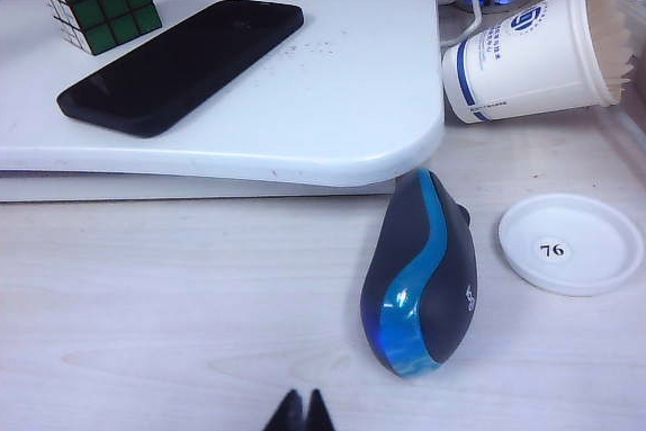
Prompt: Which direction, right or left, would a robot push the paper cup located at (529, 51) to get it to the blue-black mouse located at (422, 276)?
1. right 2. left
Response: 2.

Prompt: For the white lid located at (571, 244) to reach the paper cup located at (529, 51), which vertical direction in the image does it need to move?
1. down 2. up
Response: 2.

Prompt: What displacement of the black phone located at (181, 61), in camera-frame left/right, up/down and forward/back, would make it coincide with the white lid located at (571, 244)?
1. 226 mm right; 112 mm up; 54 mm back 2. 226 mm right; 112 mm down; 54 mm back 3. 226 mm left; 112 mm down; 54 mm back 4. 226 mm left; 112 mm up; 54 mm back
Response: 2.

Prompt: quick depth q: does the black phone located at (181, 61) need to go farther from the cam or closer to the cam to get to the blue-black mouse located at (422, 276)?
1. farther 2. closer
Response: 2.

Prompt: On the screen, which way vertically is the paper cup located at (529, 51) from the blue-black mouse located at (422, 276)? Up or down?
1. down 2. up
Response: 2.

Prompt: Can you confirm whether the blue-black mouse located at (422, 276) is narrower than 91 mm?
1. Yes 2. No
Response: 1.

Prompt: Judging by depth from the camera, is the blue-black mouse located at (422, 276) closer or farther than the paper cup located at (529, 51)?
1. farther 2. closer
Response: 2.

